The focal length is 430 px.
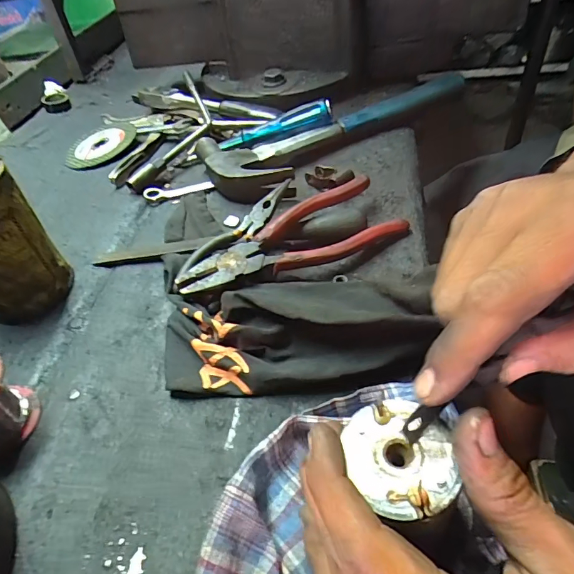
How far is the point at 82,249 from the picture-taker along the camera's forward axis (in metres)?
0.420

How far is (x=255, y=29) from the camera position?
58.6 cm

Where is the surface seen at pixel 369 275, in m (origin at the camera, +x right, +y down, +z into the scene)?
(0.069, -0.010, 0.360)

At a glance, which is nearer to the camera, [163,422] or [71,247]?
[163,422]

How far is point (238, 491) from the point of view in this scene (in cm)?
22.4

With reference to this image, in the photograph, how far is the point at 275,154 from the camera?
46.3 centimetres

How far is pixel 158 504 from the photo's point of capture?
0.253 metres

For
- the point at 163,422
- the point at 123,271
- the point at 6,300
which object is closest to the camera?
the point at 163,422

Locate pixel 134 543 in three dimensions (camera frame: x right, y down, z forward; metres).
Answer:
(-0.086, 0.145, 0.240)

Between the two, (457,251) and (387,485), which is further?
(457,251)

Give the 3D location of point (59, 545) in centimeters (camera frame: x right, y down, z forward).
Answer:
(-12.8, 14.6, 23.9)

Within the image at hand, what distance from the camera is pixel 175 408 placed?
0.293 metres

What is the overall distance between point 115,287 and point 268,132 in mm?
251

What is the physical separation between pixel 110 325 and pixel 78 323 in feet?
0.095

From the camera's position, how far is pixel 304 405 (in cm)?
28.7

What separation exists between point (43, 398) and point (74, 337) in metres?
0.055

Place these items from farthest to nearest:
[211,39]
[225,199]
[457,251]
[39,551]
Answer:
[211,39]
[225,199]
[39,551]
[457,251]

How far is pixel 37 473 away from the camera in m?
0.265

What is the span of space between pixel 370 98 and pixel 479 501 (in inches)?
21.09

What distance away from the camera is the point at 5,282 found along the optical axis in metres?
0.330

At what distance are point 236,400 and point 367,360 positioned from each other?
0.305 ft

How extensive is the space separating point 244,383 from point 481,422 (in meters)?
0.165

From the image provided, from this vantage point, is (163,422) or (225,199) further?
(225,199)
